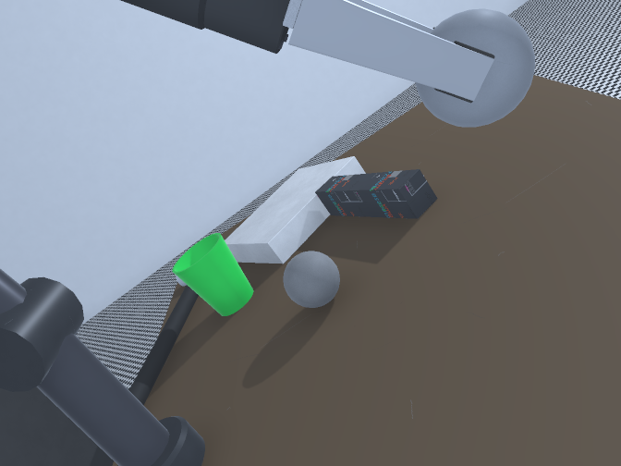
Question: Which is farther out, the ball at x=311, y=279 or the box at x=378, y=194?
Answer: The box.

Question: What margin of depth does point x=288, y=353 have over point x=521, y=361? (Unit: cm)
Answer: 18.6cm.

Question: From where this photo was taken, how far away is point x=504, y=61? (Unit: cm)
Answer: 30.5cm.

